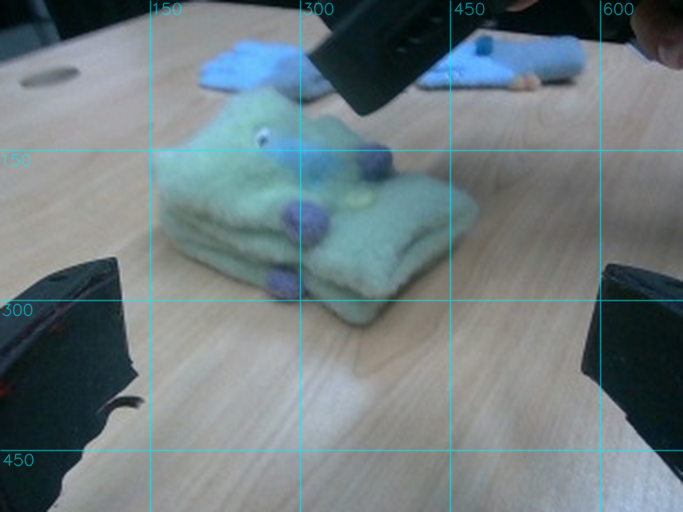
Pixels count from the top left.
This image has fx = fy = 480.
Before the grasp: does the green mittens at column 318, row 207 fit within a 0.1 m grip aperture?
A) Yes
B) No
A)
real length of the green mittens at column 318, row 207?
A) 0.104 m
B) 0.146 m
A)
